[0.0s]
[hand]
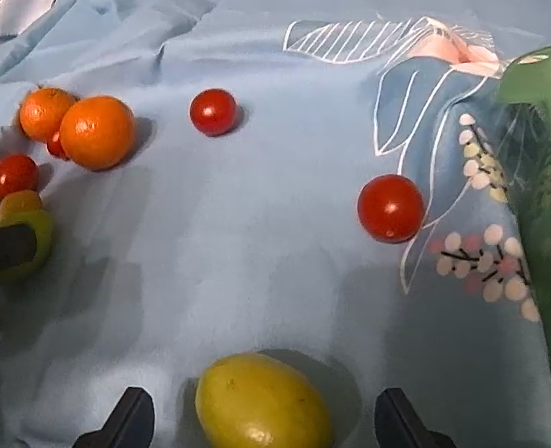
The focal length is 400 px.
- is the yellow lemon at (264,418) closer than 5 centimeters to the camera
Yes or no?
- No.
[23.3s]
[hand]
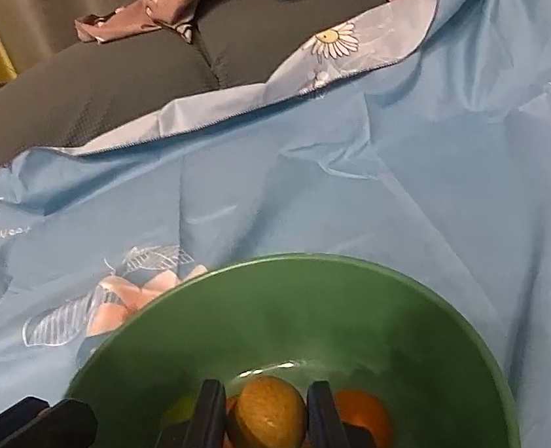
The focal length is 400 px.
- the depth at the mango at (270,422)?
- About 9.8 centimeters.
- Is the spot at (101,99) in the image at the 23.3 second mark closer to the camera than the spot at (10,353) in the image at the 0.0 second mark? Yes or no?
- No.
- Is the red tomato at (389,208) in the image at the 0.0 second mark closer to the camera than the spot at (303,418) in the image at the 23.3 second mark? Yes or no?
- No.
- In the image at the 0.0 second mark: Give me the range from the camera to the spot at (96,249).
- About 18.3 centimeters.
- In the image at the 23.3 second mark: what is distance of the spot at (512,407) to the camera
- About 11.4 centimeters.
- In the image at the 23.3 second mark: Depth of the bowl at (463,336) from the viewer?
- About 14.5 centimeters.
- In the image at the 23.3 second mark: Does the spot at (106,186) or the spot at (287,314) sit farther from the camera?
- The spot at (106,186).
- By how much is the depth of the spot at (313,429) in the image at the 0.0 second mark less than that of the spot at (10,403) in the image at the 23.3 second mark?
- 16.8 centimeters.
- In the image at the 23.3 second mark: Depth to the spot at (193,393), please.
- About 21.4 centimeters.
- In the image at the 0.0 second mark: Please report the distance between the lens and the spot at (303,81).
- About 23.7 centimeters.
